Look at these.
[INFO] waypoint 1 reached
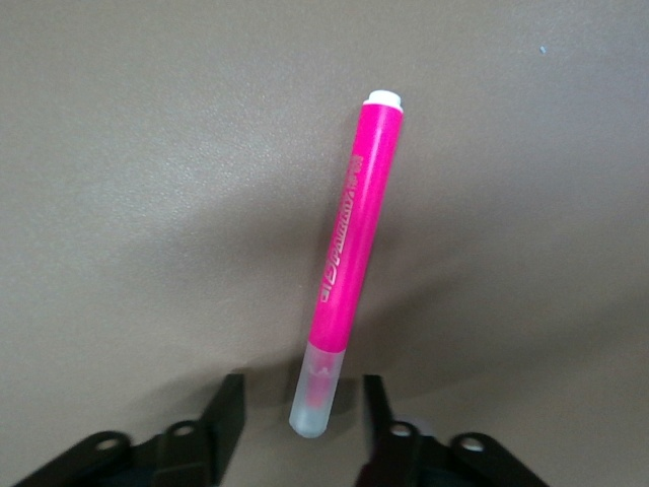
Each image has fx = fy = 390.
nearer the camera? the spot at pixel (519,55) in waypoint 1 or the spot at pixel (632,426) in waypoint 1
The spot at pixel (519,55) in waypoint 1.
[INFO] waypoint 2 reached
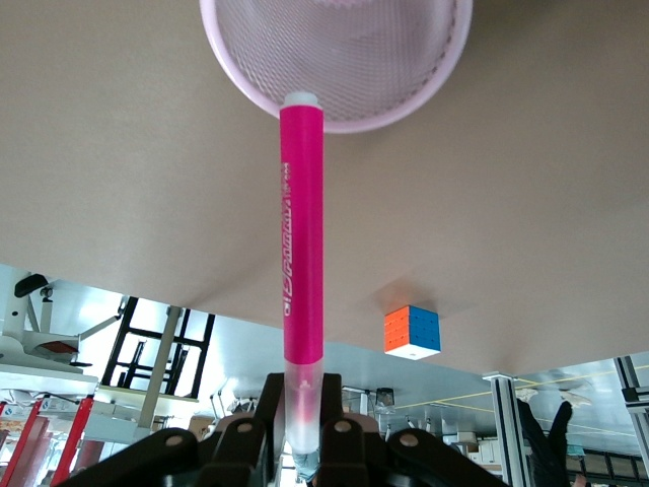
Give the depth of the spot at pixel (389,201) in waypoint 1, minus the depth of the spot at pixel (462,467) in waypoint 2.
4.2 centimetres.
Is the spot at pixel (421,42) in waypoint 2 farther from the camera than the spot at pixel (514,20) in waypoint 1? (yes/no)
Yes.
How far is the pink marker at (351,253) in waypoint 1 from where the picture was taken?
~12.8 centimetres.
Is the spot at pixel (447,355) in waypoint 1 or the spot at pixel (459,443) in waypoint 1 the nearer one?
The spot at pixel (459,443) in waypoint 1.
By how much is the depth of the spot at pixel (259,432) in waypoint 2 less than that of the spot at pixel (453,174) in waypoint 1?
2.4 centimetres.
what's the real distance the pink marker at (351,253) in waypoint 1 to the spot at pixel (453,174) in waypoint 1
~4.8 centimetres.
